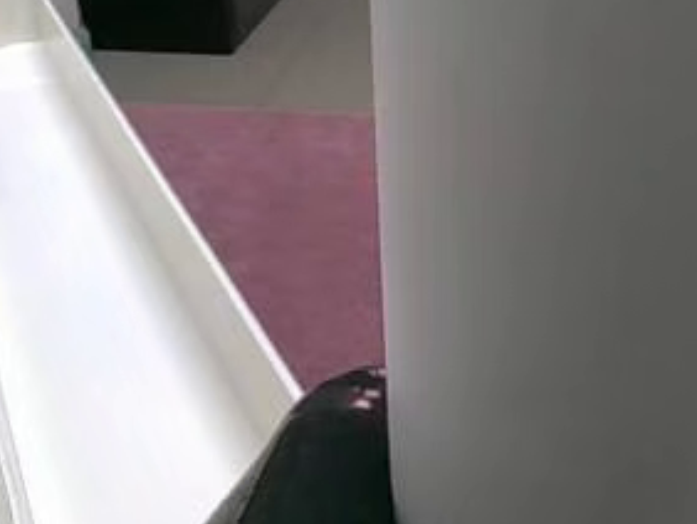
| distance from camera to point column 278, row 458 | 74 millimetres |
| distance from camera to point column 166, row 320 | 251 millimetres |
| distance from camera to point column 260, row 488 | 71 millimetres |
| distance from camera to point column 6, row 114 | 367 millimetres |
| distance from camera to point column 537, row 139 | 52 millimetres |
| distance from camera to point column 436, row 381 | 61 millimetres |
